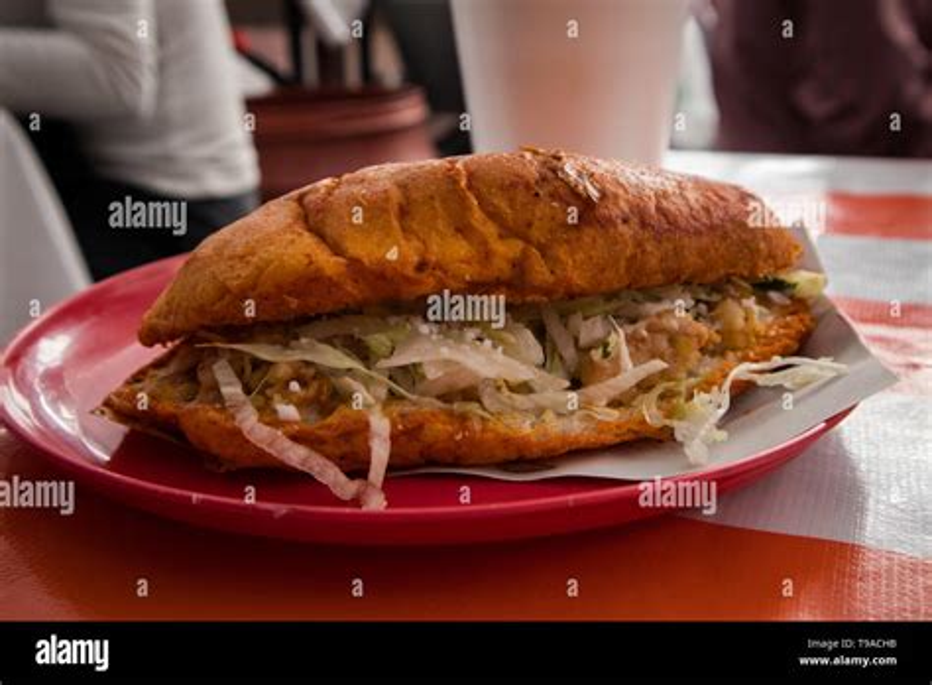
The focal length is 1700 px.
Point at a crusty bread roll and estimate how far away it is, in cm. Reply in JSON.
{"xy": [455, 250], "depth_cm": 40.7}
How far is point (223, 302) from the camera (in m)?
0.405
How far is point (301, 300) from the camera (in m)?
0.403
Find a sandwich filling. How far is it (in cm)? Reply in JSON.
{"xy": [496, 367], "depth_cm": 41.3}
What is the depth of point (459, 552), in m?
0.378
